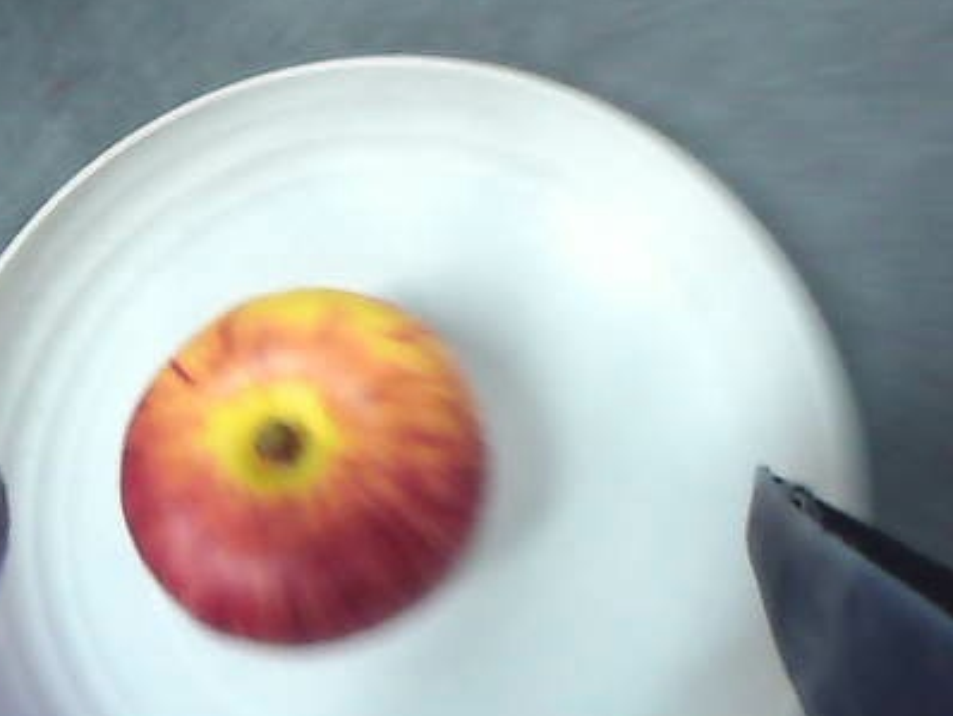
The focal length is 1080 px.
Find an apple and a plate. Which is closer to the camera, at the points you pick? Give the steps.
Apple: pixel (305, 446), depth ≈ 18.9 cm
Plate: pixel (587, 676), depth ≈ 24.0 cm
Depths: 18.9 < 24.0
Answer: apple
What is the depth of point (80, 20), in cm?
29.1
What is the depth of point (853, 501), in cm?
25.3
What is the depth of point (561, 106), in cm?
25.9
